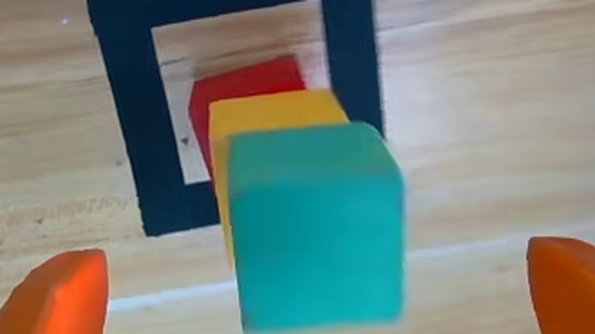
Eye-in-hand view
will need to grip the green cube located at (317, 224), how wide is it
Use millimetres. It measures about 39 mm.
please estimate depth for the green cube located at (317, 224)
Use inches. 6.5 in, roughly.
